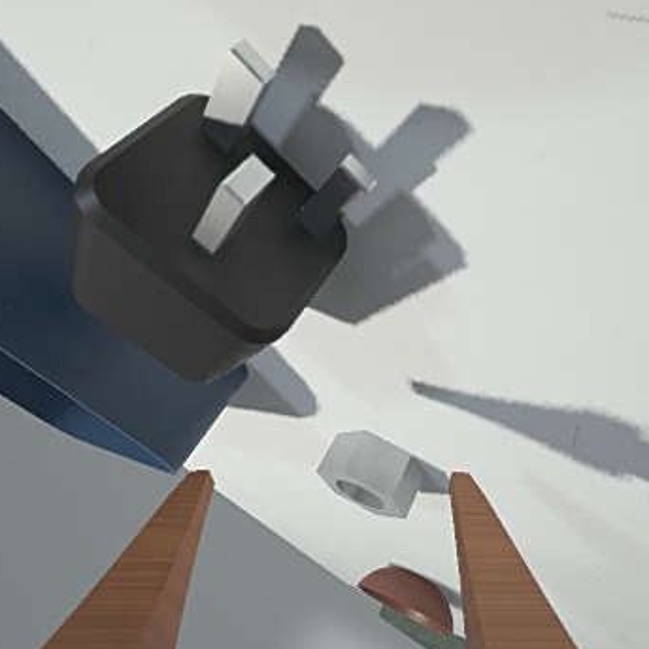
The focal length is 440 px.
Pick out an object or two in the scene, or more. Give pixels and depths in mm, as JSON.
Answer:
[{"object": "nut", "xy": [372, 472], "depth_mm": 172}, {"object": "bowl", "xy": [412, 595], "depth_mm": 339}, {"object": "plug", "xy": [180, 268], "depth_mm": 78}]

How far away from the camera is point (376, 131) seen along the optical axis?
81 mm

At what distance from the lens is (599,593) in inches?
7.49

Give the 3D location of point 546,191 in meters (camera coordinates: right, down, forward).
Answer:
(0.037, -0.021, 0.071)

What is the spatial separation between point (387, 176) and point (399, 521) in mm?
240

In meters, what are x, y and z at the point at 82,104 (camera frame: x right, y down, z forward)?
(-0.055, -0.051, 0.120)

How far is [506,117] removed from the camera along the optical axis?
0.220ft

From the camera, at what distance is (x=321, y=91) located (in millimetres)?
81

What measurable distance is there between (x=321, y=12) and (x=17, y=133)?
0.109m

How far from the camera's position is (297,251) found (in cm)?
8.9

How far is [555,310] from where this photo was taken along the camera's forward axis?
0.283 ft

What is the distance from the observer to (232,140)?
0.085 m

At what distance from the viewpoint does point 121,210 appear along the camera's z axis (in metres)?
0.076
